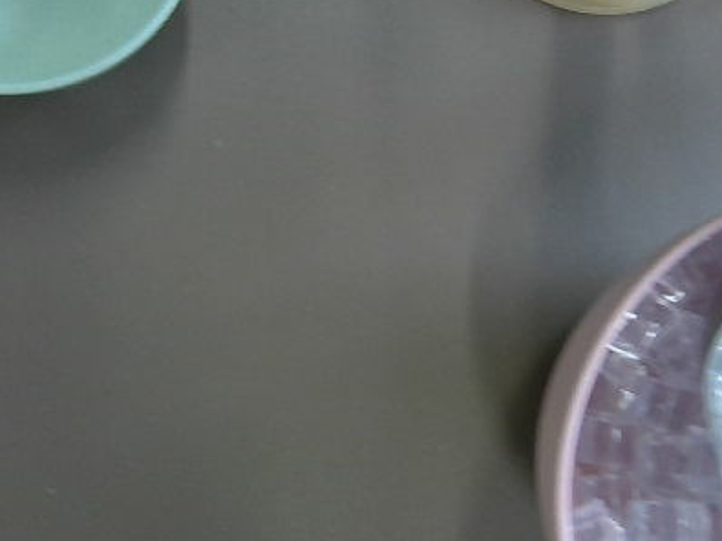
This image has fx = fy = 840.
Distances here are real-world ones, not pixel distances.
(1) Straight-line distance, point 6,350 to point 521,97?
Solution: It's about 237 millimeters.
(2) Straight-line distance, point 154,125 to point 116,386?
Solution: It's about 107 millimeters.
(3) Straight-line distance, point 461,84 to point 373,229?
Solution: It's about 72 millimeters.
